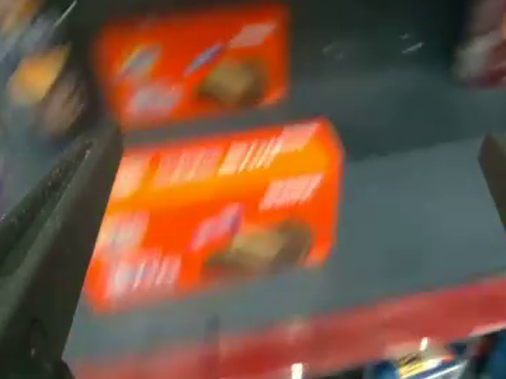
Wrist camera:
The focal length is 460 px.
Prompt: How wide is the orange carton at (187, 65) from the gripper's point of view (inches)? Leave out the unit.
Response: 4

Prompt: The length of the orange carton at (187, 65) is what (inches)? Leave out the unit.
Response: 7

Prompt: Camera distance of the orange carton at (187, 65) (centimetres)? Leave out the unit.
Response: 44

